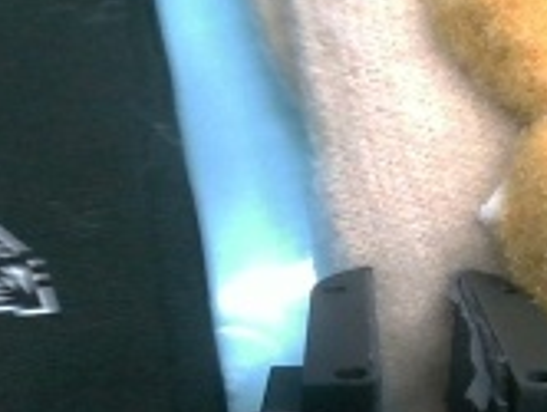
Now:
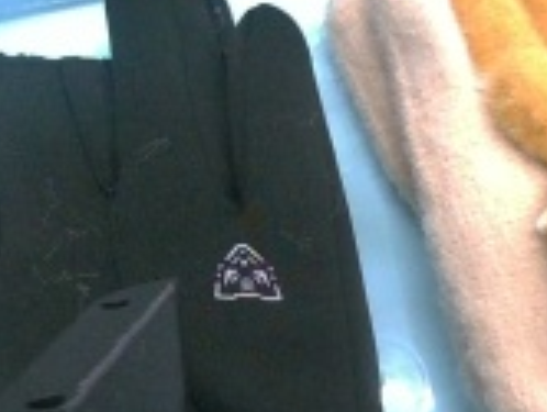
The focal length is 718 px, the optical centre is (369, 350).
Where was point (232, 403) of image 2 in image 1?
out of view
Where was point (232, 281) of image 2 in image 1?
out of view
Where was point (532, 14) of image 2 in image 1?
out of view
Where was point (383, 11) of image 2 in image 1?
out of view
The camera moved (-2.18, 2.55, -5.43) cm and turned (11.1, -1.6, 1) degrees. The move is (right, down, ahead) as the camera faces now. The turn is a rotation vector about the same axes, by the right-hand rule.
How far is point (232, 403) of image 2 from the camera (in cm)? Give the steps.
Match in image 1: out of view, so can't triangulate
Depth ≈ 14.0 cm
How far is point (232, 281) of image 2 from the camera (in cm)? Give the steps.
Match in image 1: out of view, so can't triangulate
Depth ≈ 14.9 cm
